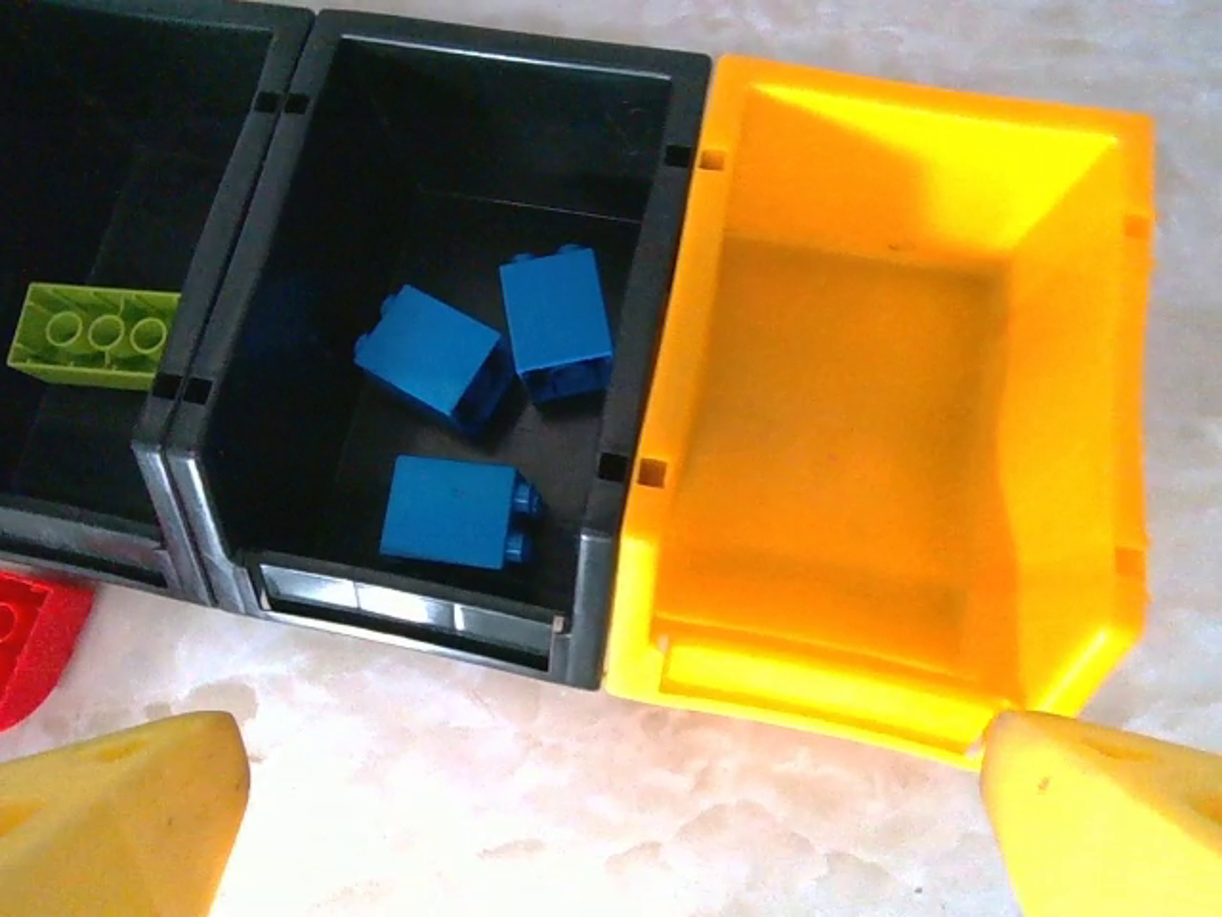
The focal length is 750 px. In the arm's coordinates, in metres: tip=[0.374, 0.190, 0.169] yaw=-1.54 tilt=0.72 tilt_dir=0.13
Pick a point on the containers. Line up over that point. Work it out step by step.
Containers: at (650, 249)
Going straight down, the gripper lands at: (649, 704)
Gap right in the picture: about 0.004 m
Gap up in the picture: about 0.117 m
Picture right, in the arm's axes = (cos(yaw), sin(yaw)) = (cos(-1.54), sin(-1.54)) = (0.031, -1.000)
Picture up, in the arm's axes = (-sin(yaw), cos(yaw)) = (1.000, 0.031)
Move = gap right * picture right + gap up * picture up = 0.004 * (0.031, -1.000) + 0.117 * (1.000, 0.031) = (0.117, 0.000) m
New position = tip + move = (0.374, 0.190) + (0.117, 0.000) = (0.491, 0.190) m
Distance to move = sqrt(0.117^2 + 0.000^2) = 0.117 m
Lined up to begin with (within 0.02 m)? 0.117 >= 0.02, so no
